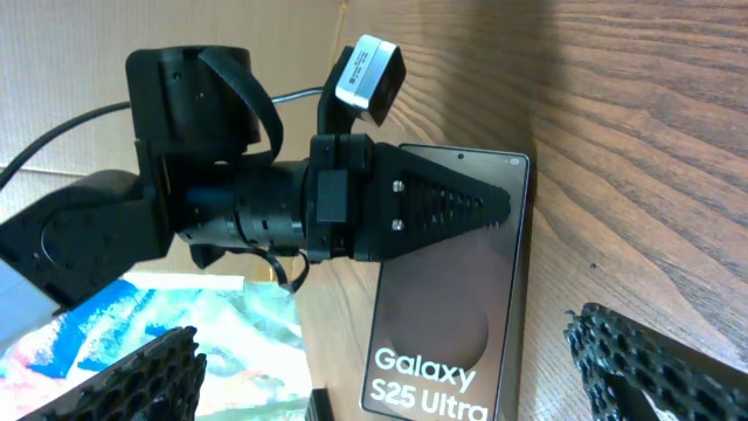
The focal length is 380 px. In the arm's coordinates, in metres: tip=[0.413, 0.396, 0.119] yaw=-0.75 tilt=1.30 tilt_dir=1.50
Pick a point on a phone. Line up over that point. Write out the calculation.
Phone: at (445, 343)
Where the gripper would land: (679, 357)
Error right in the image ≈ -0.101 m
Error up in the image ≈ 0.012 m
Image right, in the arm's axes = (cos(yaw), sin(yaw)) = (cos(-0.75), sin(-0.75)) = (0.732, -0.682)
Image up, in the arm's axes = (-sin(yaw), cos(yaw)) = (0.682, 0.732)
Move = error right × image right + error up × image up = -0.101 × (0.732, -0.682) + 0.012 × (0.682, 0.732) = (-0.066, 0.078) m
Target = tip + move = (0.413, 0.396) + (-0.066, 0.078) = (0.347, 0.474) m
Length of the move = √((-0.066)² + 0.078²) = 0.102 m
Lined up before the move (within 0.02 m)? 0.102 ≥ 0.02, so no
